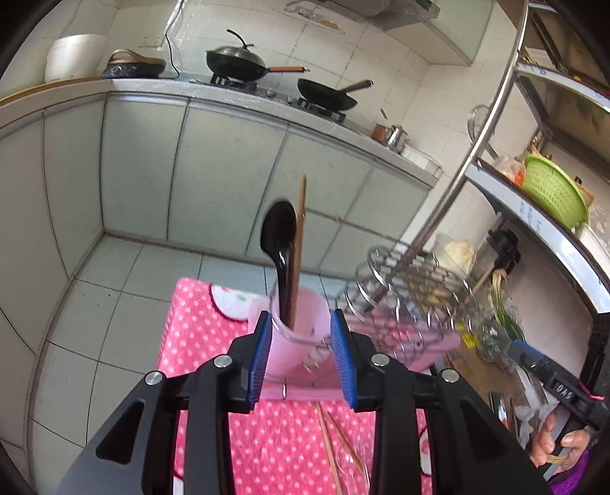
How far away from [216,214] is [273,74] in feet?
2.91

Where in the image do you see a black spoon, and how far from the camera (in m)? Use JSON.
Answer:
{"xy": [280, 244], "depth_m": 0.192}

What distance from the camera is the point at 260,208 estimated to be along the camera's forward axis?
0.99 m

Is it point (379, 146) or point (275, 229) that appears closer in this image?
point (275, 229)

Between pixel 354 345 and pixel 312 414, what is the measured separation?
0.28m

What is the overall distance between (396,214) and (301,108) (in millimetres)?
693

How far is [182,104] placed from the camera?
62.9cm

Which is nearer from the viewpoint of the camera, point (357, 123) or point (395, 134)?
point (395, 134)

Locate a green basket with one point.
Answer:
[553,194]

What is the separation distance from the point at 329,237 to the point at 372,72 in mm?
1102

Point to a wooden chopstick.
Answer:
[299,248]

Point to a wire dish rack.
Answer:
(404, 289)

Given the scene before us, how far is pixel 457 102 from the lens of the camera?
86.4cm

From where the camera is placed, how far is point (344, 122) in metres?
1.27

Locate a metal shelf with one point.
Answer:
(534, 213)

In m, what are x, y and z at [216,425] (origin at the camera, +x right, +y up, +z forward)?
(-0.023, -0.045, 0.048)

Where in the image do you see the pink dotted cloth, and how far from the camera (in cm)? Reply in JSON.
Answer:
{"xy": [214, 335], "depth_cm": 32.2}

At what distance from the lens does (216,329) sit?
1.086 ft

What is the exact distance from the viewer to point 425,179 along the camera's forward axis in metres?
1.01

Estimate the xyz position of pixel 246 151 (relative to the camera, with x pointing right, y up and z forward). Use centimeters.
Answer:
(-21.7, 40.6, 81.3)

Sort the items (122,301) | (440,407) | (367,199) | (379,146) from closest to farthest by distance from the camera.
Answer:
(440,407) → (122,301) → (379,146) → (367,199)

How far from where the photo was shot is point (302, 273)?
4.280 ft

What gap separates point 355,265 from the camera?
132.7 cm
